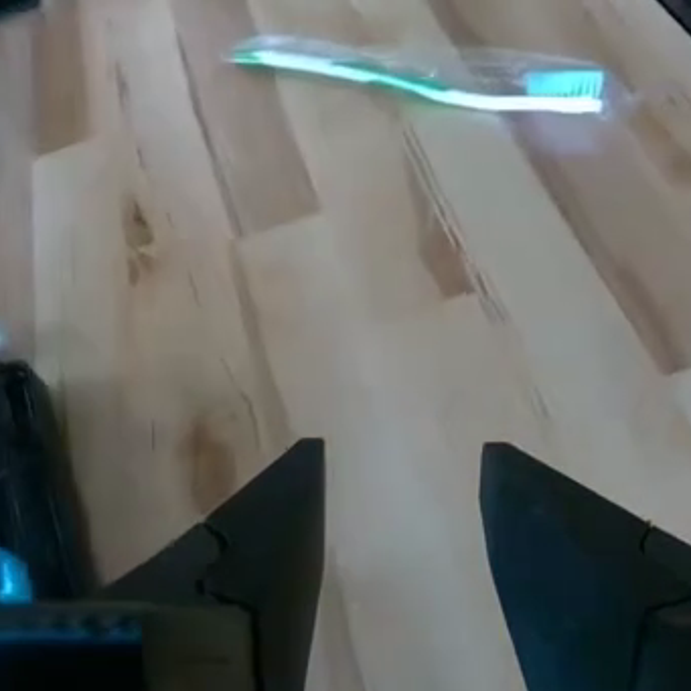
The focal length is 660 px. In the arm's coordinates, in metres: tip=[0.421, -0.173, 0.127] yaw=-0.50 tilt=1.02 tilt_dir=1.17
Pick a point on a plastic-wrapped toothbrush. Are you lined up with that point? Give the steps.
Plastic-wrapped toothbrush: at (495, 80)
Going straight down, the gripper lands at: (436, 647)
Error right in the picture ≈ 0.049 m
Error up in the picture ≈ 0.232 m
Picture right, in the arm's axes = (cos(yaw), sin(yaw)) = (cos(-0.50), sin(-0.50)) = (0.878, -0.479)
Picture up, in the arm's axes = (-sin(yaw), cos(yaw)) = (0.479, 0.878)
Move = error right · picture right + error up · picture up = 0.049 · (0.878, -0.479) + 0.232 · (0.479, 0.878) = (0.154, 0.180) m
Goal = tip + move = (0.421, -0.173) + (0.154, 0.180) = (0.575, 0.007) m
Distance to move = √(0.154² + 0.180²) = 0.237 m
Lined up (within 0.02 m)? 0.237 ≥ 0.02, so no
